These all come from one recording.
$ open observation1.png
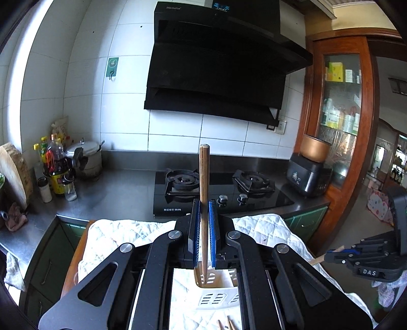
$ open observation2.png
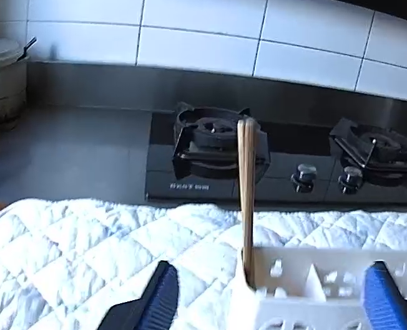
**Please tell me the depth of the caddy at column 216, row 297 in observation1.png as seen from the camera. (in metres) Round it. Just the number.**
0.20

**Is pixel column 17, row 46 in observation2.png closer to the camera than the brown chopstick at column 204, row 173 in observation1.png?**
No.

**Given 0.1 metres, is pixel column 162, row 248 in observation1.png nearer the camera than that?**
Yes.

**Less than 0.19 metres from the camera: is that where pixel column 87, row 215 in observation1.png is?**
No.

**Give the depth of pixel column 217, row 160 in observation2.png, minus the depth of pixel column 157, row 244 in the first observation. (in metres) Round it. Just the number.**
0.73

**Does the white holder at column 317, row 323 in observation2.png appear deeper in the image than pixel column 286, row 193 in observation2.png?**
No.

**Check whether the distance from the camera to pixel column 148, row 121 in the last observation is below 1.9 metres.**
Yes.

